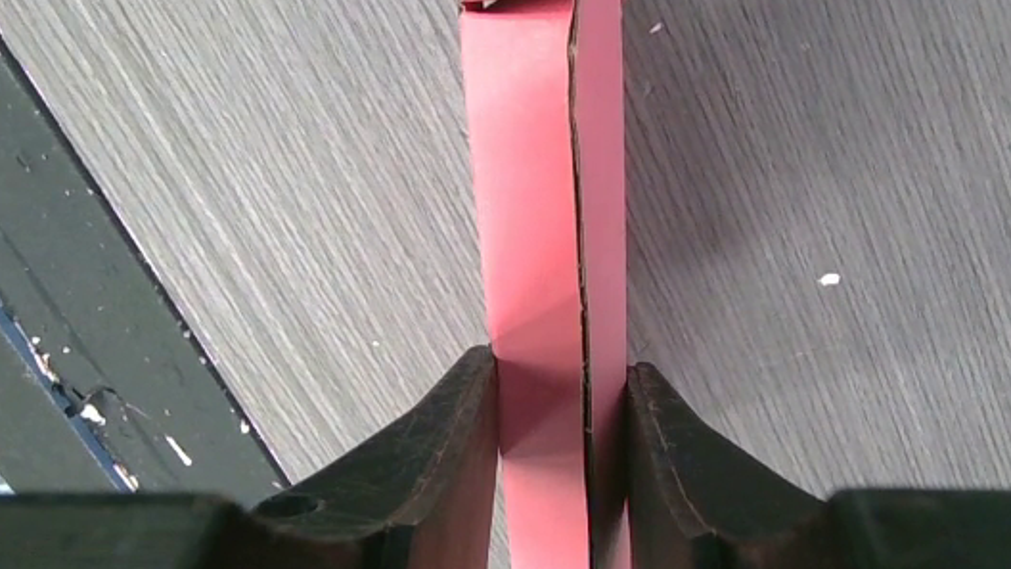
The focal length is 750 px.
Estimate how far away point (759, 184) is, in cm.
19.5
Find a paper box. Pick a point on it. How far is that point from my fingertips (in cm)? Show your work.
Where the fingertips would meet: at (561, 369), depth ≈ 14.9 cm
Paper box: at (540, 39), depth ≈ 10.8 cm
Forward = object depth − fingertip depth = 10.8 − 14.9 = -4.1 cm
Right of the fingertips ≈ -0.2 cm
Down from the fingertips ≈ -5.3 cm
Total distance = √(forward² + right² + down²) = √((-4.1)² + (-0.2)² + (-5.3)²) = 6.7 cm
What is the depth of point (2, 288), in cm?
24.6
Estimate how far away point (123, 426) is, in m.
0.260
